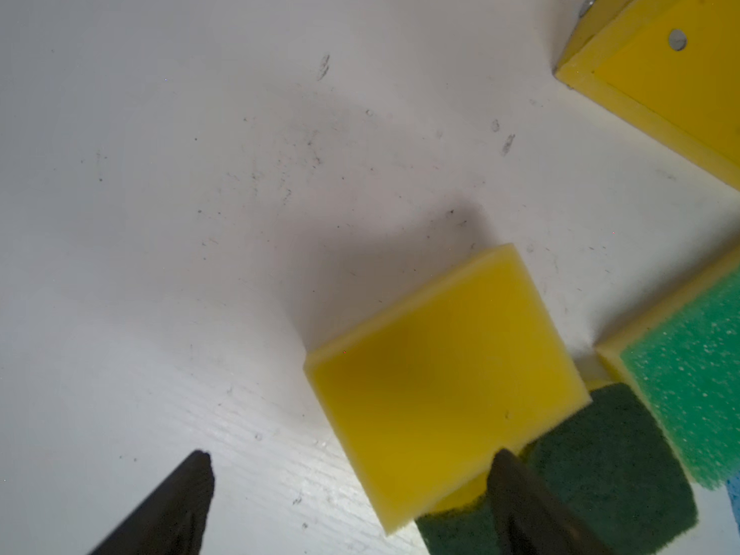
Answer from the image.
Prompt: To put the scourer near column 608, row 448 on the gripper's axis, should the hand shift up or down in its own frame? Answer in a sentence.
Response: In gripper coordinates, the vertical direction toward the scourer near column 608, row 448 is down.

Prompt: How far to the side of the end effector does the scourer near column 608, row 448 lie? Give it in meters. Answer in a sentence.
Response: The side-to-side move that centers the gripper on the scourer near column 608, row 448 is 0.114 m to the right.

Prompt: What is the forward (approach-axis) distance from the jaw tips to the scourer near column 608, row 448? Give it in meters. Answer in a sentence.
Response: Projected onto the approach axis, the distance from the fingertips to the scourer near column 608, row 448 comes to 0.036 m.

